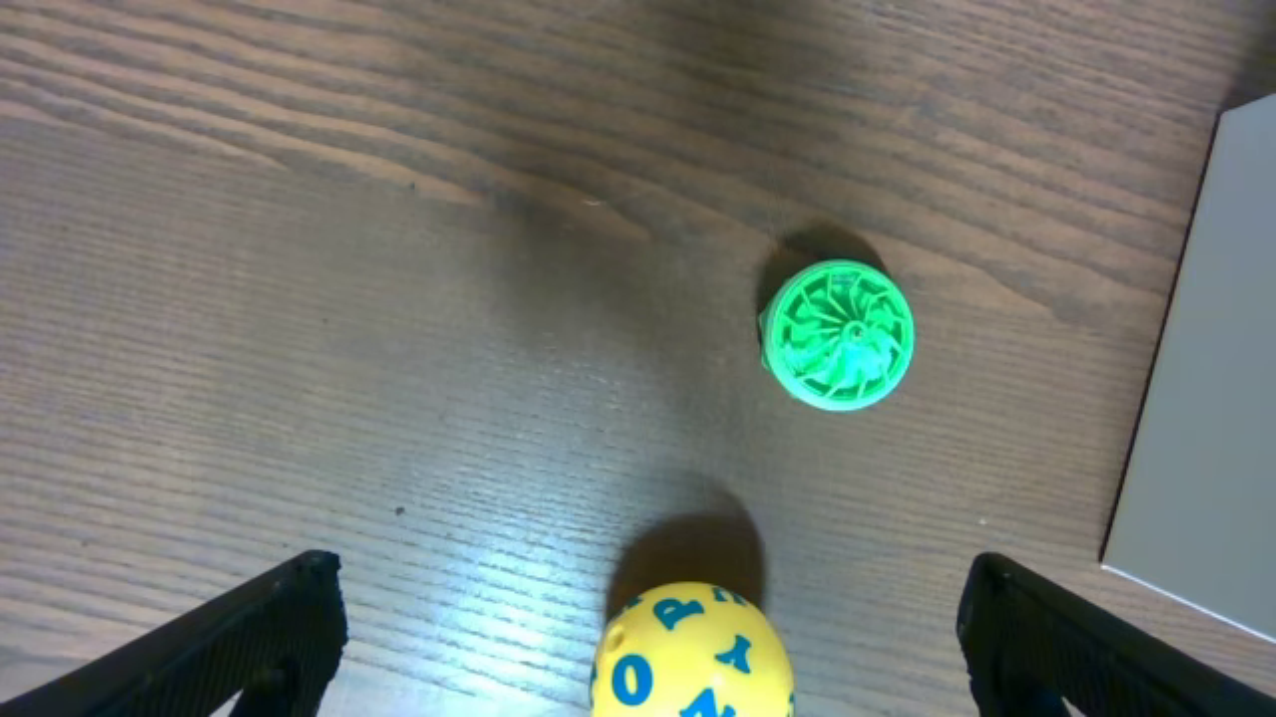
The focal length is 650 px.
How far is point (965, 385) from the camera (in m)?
0.251
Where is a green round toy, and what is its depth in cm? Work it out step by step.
Position in the image: (834, 319)
Edges: (786, 389), (892, 283)
Apparent size = √((892 - 786)² + (389 - 283)²) = 150 px
Physical size ≈ 5.1 cm
Distance = focal length × physical size / apparent size = 650 × 5.1 / 150 = 22.1 cm
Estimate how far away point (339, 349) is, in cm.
23.7
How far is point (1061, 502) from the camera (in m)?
0.254
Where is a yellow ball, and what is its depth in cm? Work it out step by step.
Position in the image: (688, 658)
Edges: (597, 649), (784, 649)
Apparent size = 784 - 597 = 187 px
Physical size ≈ 5.9 cm
Distance = focal length × physical size / apparent size = 650 × 5.9 / 187 = 20.5 cm
